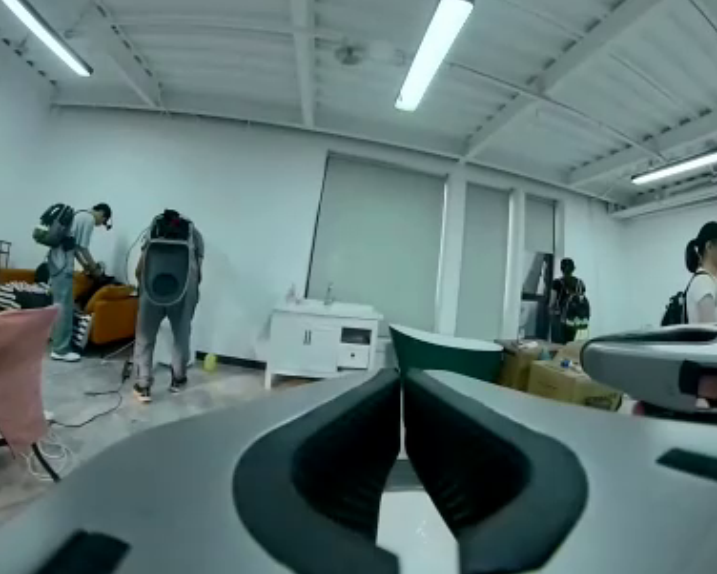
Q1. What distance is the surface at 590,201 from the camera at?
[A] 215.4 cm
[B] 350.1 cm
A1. [B] 350.1 cm

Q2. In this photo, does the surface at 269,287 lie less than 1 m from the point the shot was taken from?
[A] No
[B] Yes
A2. [A] No

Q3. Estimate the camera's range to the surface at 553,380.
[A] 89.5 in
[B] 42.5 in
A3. [A] 89.5 in

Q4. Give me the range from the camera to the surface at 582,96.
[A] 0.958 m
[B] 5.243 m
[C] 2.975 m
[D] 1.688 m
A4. [D] 1.688 m

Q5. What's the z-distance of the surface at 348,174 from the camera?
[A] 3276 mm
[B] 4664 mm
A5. [A] 3276 mm

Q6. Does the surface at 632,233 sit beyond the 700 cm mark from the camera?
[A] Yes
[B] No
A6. [B] No

